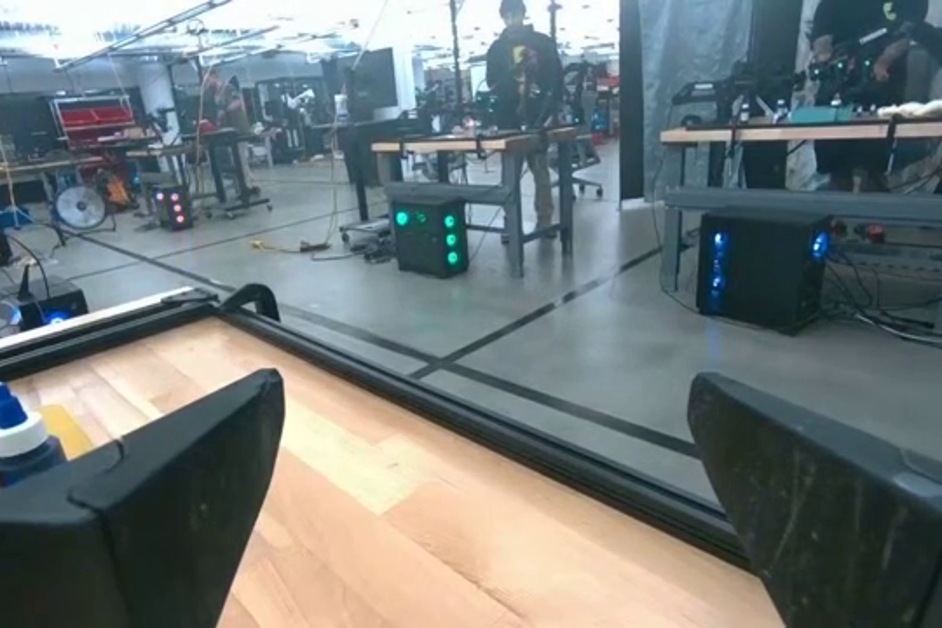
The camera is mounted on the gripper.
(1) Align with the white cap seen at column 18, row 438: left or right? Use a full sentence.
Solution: To line up with the white cap seen at column 18, row 438, the gripper must shift left.
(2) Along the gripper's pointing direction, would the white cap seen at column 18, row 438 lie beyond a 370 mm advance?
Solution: Nope.
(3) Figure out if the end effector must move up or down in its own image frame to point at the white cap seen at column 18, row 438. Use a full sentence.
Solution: In the wrist camera image, pointing straight at the white cap seen at column 18, row 438 requires the gripper to move down.
